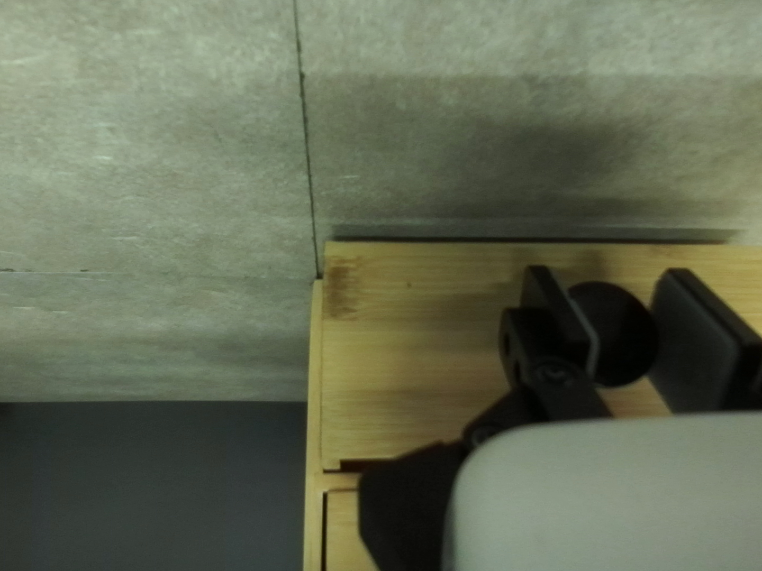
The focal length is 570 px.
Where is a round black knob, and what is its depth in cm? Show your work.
Pixel: (616, 338)
Endpoints: (604, 282), (633, 381)
Size in the image = √((633 - 604)² + (381 - 282)²) = 103 px
Real size ≈ 2.9 cm
Depth = focal length × real size / size in the image = 570 × 2.9 / 103 = 16.0 cm
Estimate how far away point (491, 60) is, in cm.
12.5
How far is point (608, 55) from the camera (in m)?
0.123
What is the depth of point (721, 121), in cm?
14.5
